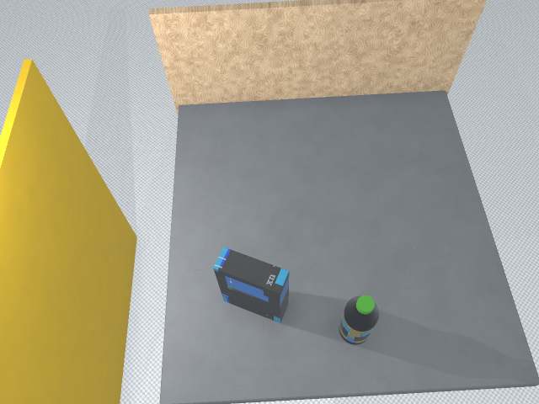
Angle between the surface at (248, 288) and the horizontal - 90°
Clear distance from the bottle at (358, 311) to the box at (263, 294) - 11.1 cm
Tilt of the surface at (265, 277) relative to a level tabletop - 0°
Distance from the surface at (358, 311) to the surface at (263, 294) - 17.0 cm
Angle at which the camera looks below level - 59°
